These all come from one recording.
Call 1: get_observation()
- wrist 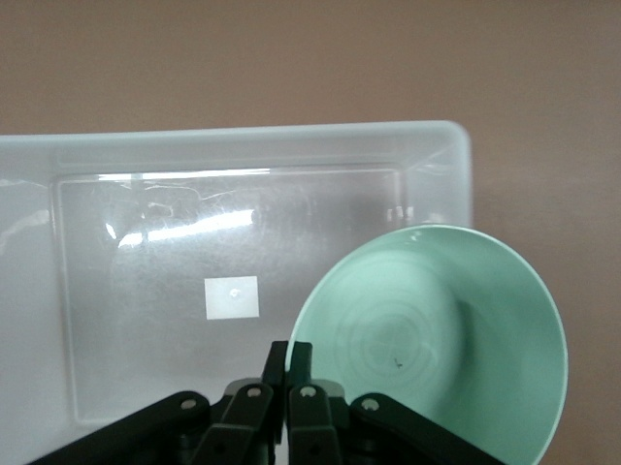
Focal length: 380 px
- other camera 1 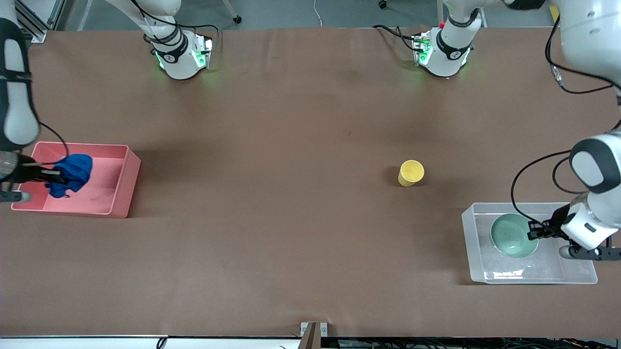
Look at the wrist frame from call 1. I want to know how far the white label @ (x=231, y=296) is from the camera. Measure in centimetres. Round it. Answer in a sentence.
I'd estimate 32 cm.
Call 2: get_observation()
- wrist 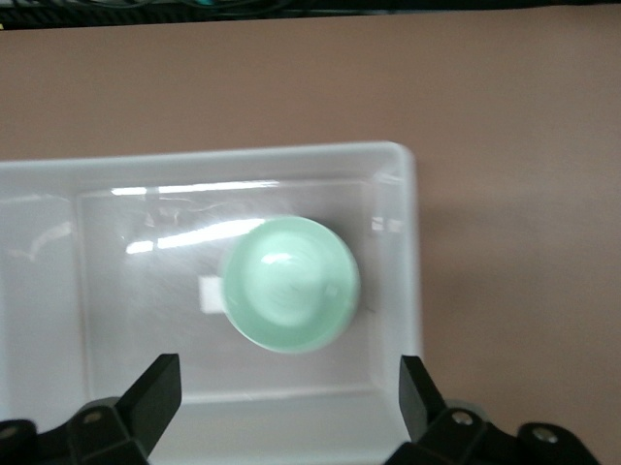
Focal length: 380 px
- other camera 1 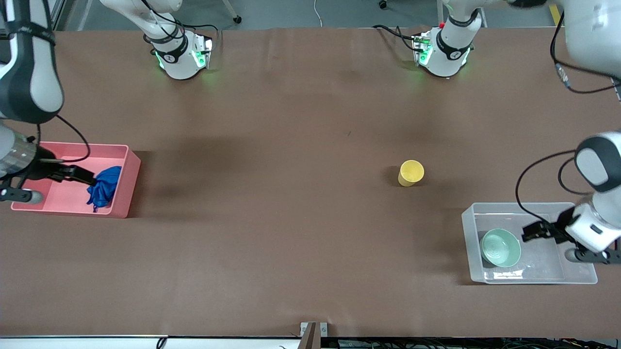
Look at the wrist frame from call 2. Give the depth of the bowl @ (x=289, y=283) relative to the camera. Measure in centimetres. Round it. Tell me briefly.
Somewhere near 37 cm.
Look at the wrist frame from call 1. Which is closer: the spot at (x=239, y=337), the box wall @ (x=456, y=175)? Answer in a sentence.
The box wall @ (x=456, y=175) is in front.
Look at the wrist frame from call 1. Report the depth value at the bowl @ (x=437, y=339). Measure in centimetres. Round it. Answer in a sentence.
I'd estimate 19 cm.
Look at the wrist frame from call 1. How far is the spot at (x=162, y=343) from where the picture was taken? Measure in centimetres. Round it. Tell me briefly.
32 cm, roughly.
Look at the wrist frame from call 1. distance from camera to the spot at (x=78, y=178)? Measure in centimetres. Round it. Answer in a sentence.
That's 31 cm.
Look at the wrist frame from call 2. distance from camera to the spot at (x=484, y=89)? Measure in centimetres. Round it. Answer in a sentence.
It's about 37 cm away.
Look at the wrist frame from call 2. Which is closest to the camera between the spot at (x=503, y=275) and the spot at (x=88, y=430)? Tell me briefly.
the spot at (x=88, y=430)
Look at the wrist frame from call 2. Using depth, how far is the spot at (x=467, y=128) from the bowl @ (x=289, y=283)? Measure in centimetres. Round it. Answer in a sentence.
That's roughly 23 cm.
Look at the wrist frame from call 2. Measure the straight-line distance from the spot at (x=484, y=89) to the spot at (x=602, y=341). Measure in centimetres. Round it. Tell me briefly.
Best guess: 28 cm.
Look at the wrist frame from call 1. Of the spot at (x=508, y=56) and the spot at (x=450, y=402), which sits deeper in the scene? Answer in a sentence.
The spot at (x=508, y=56) is the farther one.
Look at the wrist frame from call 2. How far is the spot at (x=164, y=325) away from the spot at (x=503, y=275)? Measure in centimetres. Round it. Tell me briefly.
Estimated: 34 cm.
